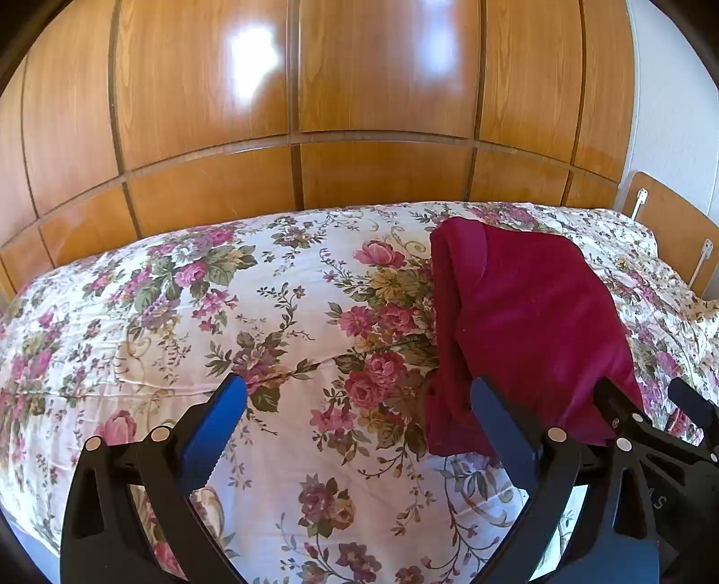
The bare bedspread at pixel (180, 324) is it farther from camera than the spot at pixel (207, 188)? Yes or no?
No
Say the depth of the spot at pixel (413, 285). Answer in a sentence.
It's roughly 31.5 centimeters from the lens.
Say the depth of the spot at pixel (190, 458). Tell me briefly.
6.0 centimeters, roughly.
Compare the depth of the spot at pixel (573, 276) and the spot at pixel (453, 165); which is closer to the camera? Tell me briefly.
the spot at pixel (573, 276)
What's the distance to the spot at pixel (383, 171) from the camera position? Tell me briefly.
Around 52.9 centimeters.
